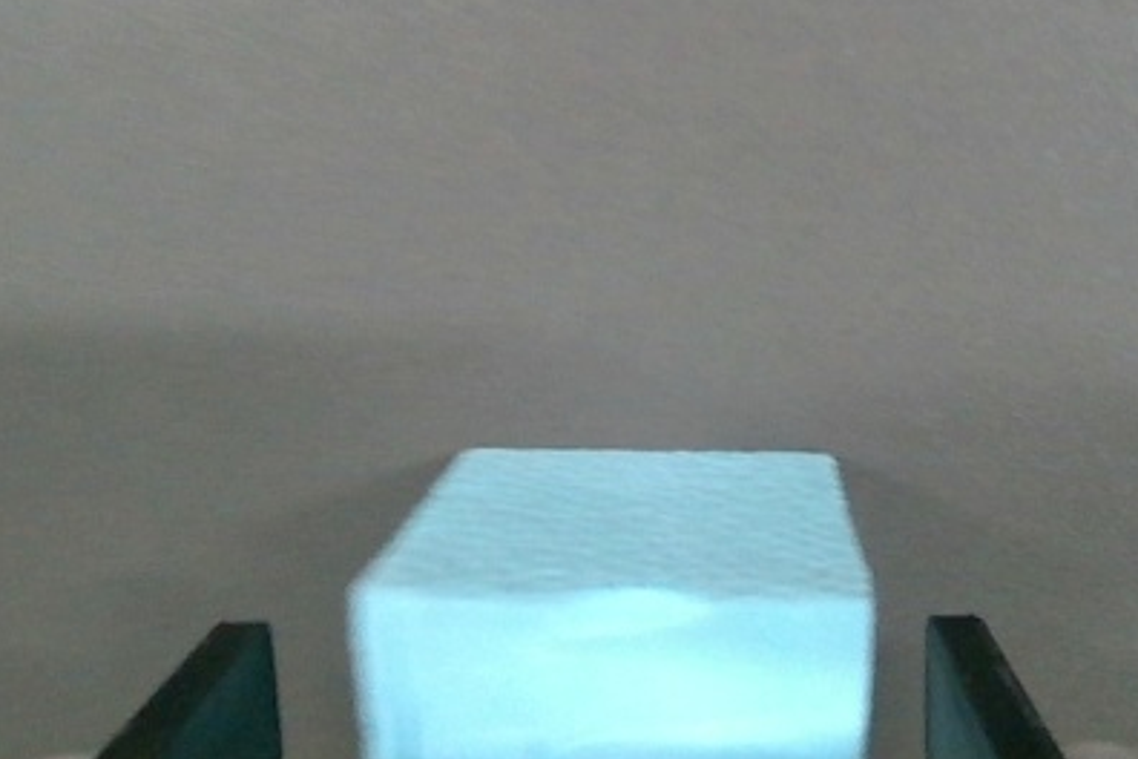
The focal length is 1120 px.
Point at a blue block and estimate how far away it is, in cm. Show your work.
Location: (613, 645)
Edges: (360, 700), (869, 700)
Span in the image = 869 - 360 = 509 px
True span ≈ 6.3 cm
Distance from the camera = focal length · true span / span in the image = 1120 · 6.3 / 509 = 13.9 cm
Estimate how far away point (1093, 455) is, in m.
0.17
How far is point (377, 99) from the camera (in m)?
0.17
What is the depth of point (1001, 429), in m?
0.17
